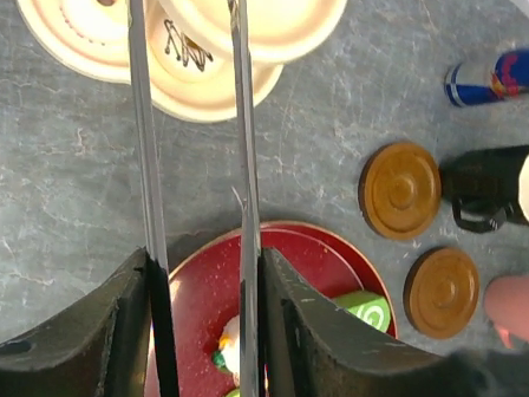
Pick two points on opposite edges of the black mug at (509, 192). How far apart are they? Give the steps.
Real span ~ 7.5 cm
Opposite edges: (505, 148), (513, 222)
Span in pixels = sqrt((513 - 505)**2 + (222 - 148)**2) = 74 px
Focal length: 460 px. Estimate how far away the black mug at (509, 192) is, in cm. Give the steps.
Distance = focal length * real span / span in pixels = 460 * 7.5 / 74 = 46.6 cm
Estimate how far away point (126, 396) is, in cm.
9.5
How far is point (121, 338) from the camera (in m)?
0.09
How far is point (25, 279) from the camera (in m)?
0.39
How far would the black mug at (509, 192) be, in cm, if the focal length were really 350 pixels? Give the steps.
Distance = focal length * real span / span in pixels = 350 * 7.5 / 74 = 35.5 cm
